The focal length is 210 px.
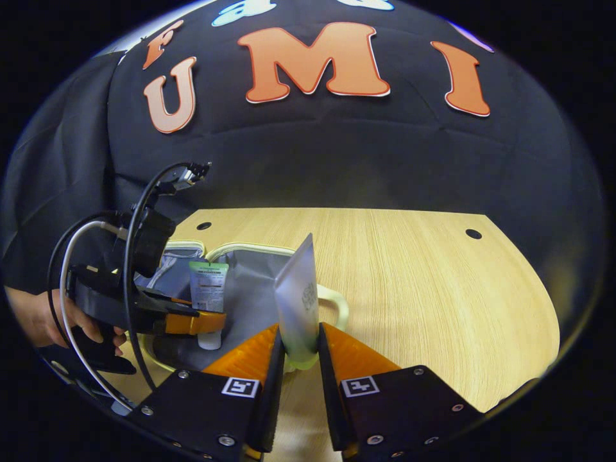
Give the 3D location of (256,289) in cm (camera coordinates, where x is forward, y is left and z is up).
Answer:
(34.8, 8.8, -11.5)

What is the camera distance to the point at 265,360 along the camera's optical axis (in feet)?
0.295

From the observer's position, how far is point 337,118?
1.546 ft

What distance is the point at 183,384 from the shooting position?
53 millimetres

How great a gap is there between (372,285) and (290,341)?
0.298 meters

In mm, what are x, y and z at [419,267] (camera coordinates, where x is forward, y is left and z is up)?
(398, -239, -81)

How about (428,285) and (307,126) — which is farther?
(307,126)

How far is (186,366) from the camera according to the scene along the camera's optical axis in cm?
20.4

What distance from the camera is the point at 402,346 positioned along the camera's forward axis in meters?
0.248

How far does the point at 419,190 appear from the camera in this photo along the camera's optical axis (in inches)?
22.38

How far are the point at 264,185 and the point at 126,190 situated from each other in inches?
30.12

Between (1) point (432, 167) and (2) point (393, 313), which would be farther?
(1) point (432, 167)

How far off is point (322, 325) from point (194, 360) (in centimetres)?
23.2

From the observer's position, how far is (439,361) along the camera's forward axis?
0.207 meters

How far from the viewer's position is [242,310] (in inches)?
12.23

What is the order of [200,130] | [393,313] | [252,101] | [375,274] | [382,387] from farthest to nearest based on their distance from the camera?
[200,130] > [252,101] > [375,274] > [393,313] > [382,387]

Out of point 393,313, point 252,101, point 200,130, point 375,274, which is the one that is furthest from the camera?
point 200,130

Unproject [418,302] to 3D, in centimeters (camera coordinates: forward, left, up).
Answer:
(31.9, -19.8, -13.7)

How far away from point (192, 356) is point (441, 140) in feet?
2.475

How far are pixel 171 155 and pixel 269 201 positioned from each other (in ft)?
1.377

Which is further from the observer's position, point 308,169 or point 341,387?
point 308,169

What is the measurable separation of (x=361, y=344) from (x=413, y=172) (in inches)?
22.50

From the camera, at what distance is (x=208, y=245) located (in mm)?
552
